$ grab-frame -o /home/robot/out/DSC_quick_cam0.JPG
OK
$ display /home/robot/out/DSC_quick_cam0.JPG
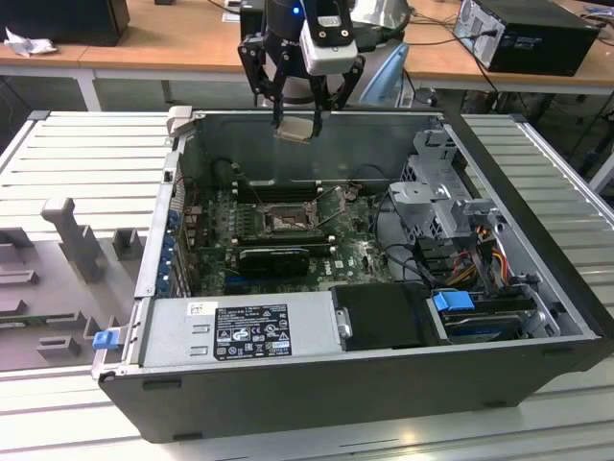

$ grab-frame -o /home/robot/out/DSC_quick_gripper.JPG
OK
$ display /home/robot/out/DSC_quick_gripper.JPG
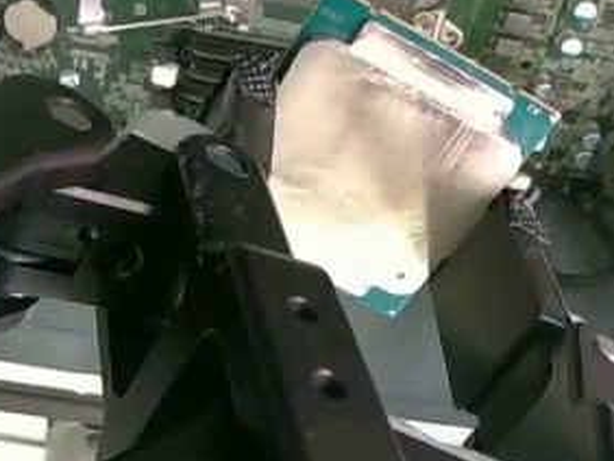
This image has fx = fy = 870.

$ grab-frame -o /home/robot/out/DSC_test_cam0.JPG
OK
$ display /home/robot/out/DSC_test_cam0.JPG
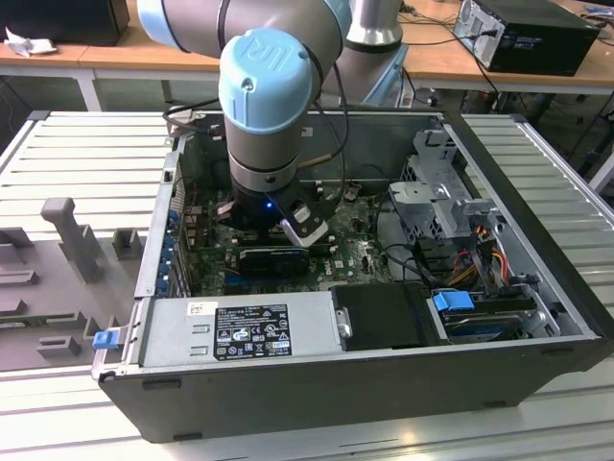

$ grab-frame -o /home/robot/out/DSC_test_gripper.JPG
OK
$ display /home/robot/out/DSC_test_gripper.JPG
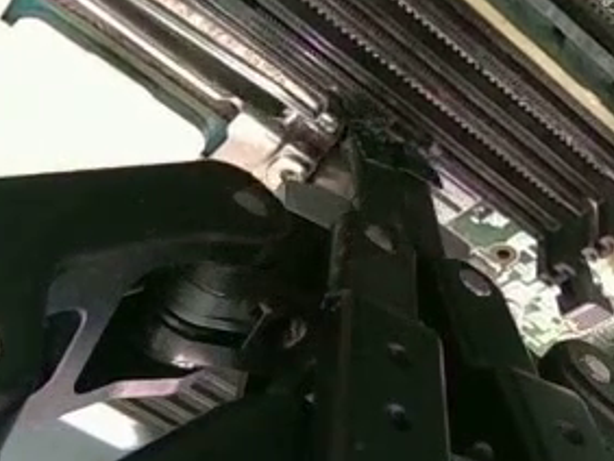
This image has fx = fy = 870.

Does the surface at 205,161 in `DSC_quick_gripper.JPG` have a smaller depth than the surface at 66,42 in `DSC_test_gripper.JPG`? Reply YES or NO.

YES

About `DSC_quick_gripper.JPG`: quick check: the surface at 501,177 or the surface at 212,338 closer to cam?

the surface at 212,338

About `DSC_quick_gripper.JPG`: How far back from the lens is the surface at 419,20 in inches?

about 12.7 inches

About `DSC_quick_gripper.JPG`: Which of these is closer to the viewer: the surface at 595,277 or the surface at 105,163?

the surface at 105,163

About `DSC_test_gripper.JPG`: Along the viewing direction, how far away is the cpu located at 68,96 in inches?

about 6.0 inches

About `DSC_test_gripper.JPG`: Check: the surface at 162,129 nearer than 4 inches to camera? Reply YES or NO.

NO

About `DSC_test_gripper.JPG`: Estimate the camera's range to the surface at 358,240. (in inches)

about 4.7 inches

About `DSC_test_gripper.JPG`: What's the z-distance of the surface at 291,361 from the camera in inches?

about 4.0 inches

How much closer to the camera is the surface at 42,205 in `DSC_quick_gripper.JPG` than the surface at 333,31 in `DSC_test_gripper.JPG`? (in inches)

1.6 inches

